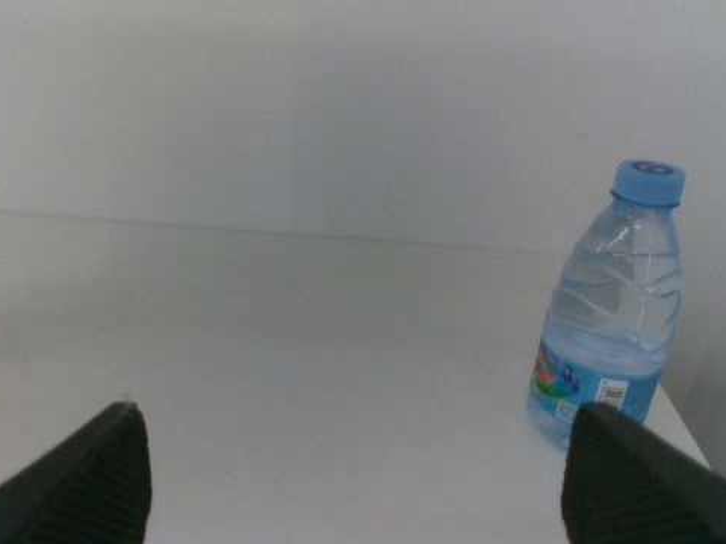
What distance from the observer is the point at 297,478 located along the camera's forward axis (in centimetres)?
36.5

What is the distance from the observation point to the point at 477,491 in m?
0.372

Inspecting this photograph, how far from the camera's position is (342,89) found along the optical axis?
0.584 m

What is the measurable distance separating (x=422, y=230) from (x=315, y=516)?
35.4 cm

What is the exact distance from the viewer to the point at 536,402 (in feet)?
1.316

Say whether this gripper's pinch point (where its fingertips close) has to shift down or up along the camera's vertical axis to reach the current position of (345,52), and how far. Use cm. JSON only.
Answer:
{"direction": "up", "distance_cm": 21.5}

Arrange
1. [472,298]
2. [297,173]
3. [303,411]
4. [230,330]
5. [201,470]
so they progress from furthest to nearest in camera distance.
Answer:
[297,173] → [472,298] → [230,330] → [303,411] → [201,470]

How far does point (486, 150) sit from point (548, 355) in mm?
270

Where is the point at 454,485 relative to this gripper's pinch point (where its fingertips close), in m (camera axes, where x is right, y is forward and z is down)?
(0.051, 0.254, 0.083)

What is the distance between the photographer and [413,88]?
0.585 metres

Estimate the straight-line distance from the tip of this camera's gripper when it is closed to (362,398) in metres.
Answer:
0.320

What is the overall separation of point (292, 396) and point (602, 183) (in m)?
0.361

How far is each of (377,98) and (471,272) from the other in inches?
6.87

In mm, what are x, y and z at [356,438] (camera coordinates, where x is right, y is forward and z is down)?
(-4, 399, 98)

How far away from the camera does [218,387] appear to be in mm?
428

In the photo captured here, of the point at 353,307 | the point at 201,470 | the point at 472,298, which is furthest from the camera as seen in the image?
the point at 472,298

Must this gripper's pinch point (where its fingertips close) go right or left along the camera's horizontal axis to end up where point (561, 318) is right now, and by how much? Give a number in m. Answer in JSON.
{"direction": "right", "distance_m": 0.109}

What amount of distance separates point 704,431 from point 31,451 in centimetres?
61.3

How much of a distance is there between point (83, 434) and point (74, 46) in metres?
0.546

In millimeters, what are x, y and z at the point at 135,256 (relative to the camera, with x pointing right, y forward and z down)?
(-199, 585, -14)

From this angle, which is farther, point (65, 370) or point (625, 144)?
point (625, 144)

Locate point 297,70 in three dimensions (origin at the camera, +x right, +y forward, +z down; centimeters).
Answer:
(-5.6, 57.5, -17.0)

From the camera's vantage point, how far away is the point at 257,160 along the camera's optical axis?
0.611m

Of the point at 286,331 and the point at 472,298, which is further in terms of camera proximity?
the point at 472,298

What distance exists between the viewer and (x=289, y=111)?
0.591m

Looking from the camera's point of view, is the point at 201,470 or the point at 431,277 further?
the point at 431,277

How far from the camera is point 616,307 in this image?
0.364 metres
